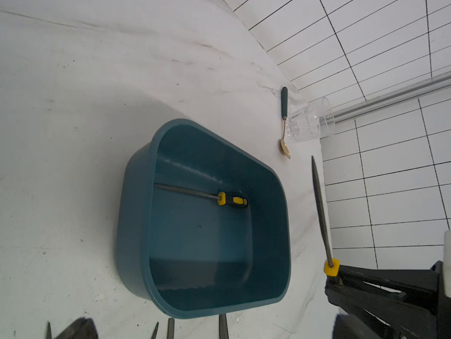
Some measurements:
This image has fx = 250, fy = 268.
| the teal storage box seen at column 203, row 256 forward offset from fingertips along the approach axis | 18 cm |
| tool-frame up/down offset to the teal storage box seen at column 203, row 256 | 13 cm down |
